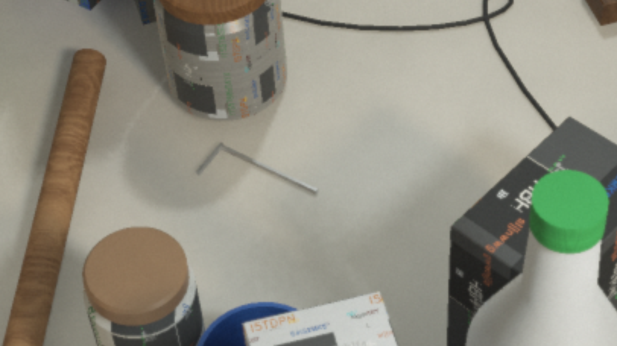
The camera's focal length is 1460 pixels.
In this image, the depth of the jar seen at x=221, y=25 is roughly 956 mm.
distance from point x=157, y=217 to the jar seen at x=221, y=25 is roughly 138 mm
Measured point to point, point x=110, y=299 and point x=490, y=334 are 221 mm apart.
